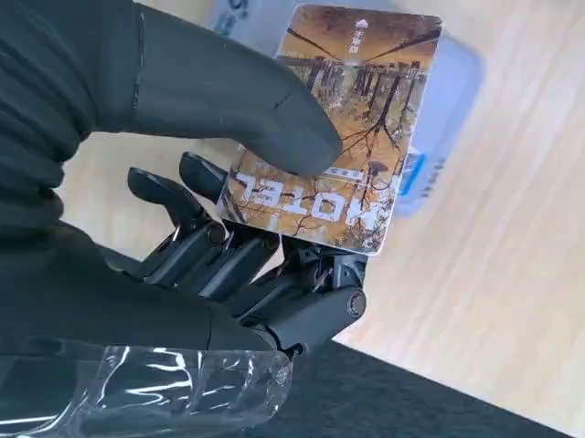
- What's nearer the camera in this picture, the spot at column 526, row 401 or the spot at column 433, row 145?
- The closer one is the spot at column 433, row 145.
- How much is the distance from the spot at column 228, row 25 to the spot at column 433, row 112? No need to be exact.
- That's roughly 4 inches.
- What's the range from the camera to the spot at column 216, row 23? No need to be exact.
- The spot at column 216, row 23 sits about 8 inches away.
- Find the real distance, not the image one, between the spot at column 144, row 144 and the spot at column 433, row 145. No need to be exact.
- The distance is about 6 inches.
- Looking at this photo, what's the depth of the spot at column 520, row 383? No need to be exact.
- It's 9 inches away.
